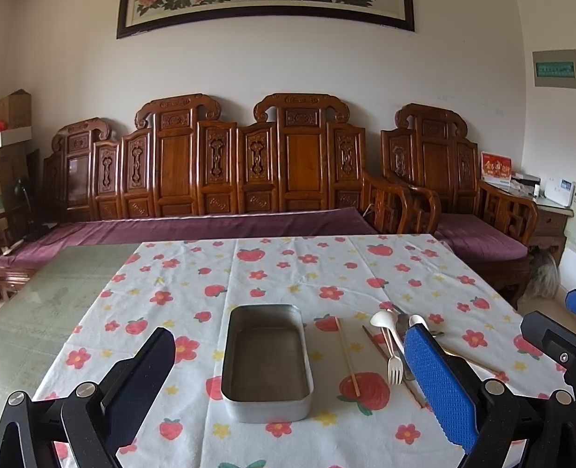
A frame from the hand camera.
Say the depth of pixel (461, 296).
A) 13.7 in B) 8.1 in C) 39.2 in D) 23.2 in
D) 23.2 in
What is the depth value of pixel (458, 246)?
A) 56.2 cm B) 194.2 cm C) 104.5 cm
C) 104.5 cm
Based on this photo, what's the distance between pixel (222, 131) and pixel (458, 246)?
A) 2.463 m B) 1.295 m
B) 1.295 m
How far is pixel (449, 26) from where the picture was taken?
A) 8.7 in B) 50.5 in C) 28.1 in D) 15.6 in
B) 50.5 in
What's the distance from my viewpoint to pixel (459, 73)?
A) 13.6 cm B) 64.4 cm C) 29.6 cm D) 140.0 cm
D) 140.0 cm
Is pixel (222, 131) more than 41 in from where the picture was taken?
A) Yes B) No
A) Yes
